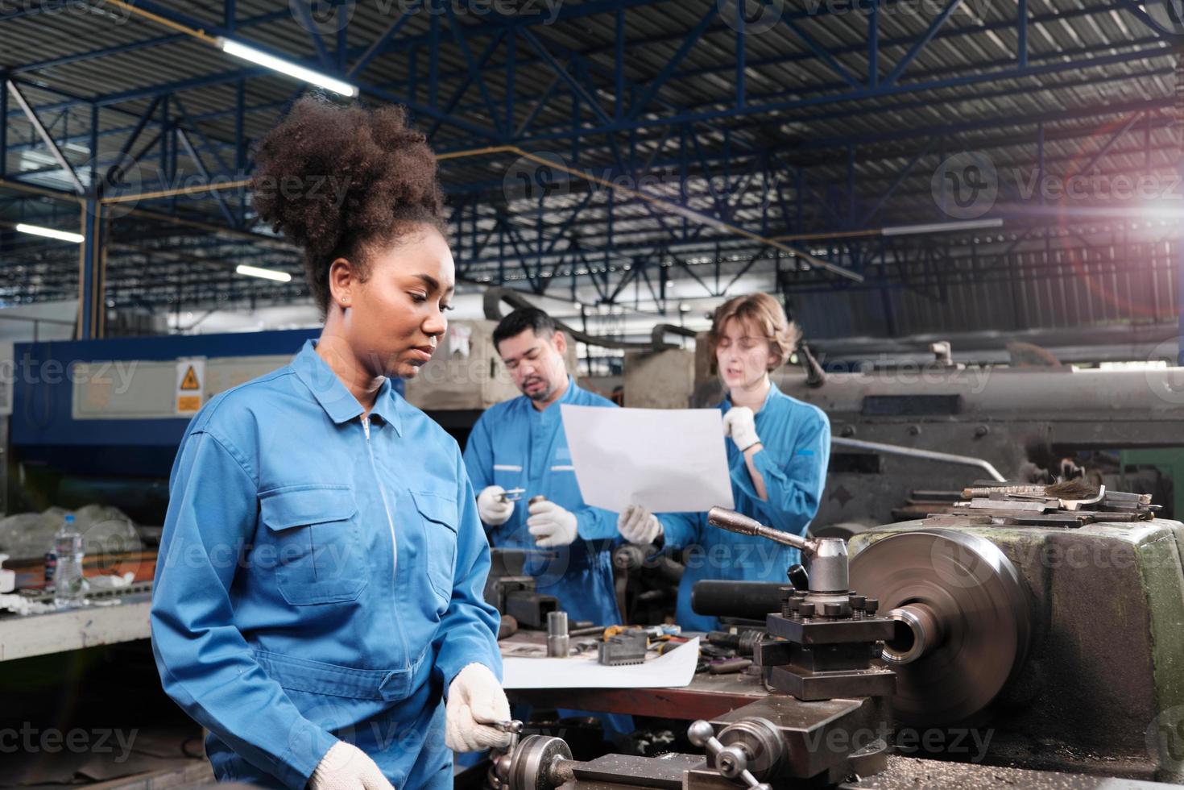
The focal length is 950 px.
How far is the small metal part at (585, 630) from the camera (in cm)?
197.1
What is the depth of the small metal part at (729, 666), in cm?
164.5
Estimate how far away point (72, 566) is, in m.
2.66
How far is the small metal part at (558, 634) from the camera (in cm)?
179.3
